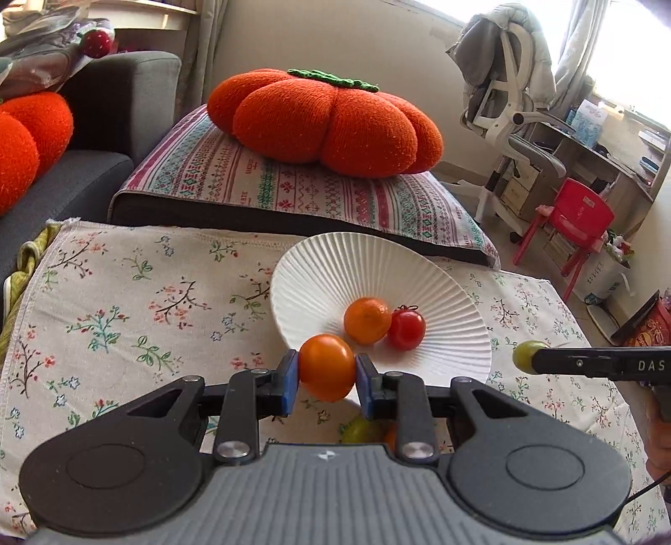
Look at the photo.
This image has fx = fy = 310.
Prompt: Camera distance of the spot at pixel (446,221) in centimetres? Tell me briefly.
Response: The camera is 42.7 cm from the spot at pixel (446,221).

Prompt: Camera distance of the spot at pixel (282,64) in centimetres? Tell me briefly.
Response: The camera is 154.4 cm from the spot at pixel (282,64).

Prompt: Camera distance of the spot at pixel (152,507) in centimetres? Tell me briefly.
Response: The camera is 3.9 cm from the spot at pixel (152,507).

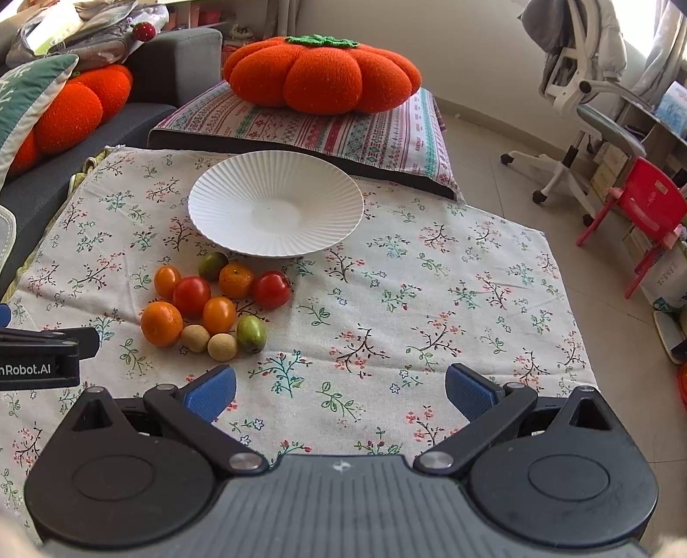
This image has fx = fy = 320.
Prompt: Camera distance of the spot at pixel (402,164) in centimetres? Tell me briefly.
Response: The camera is 48.4 cm from the spot at pixel (402,164).

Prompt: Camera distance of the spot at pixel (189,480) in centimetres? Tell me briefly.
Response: The camera is 4.6 cm from the spot at pixel (189,480).

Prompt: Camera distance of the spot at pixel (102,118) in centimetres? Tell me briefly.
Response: The camera is 44.1 cm from the spot at pixel (102,118).

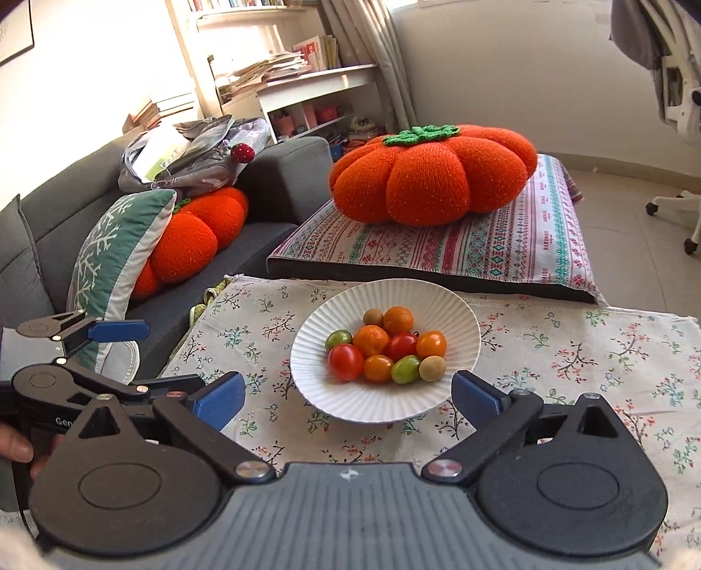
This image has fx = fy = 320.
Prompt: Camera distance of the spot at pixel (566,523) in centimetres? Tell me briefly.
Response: The camera is 3.2 cm from the spot at pixel (566,523).

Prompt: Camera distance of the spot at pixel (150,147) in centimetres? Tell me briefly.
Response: The camera is 79.8 cm from the spot at pixel (150,147).

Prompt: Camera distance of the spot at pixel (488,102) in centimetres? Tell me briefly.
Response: The camera is 156.7 cm from the spot at pixel (488,102).

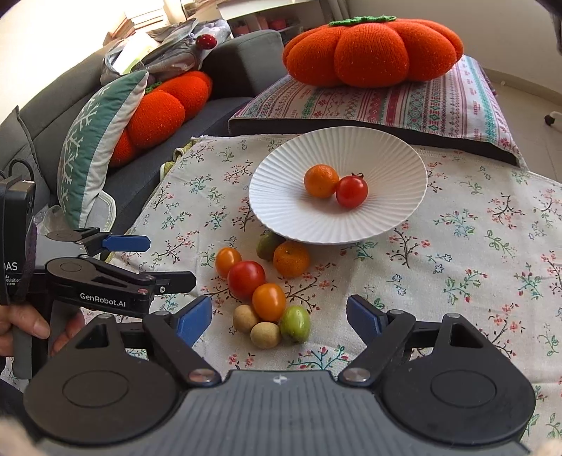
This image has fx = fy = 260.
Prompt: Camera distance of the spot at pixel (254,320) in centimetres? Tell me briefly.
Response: The camera is 23.7 cm from the spot at pixel (254,320).

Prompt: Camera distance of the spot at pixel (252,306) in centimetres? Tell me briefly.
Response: The camera is 24.9 cm from the spot at pixel (252,306).

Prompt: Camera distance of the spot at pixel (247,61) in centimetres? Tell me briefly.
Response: The camera is 56.9 cm from the spot at pixel (247,61).

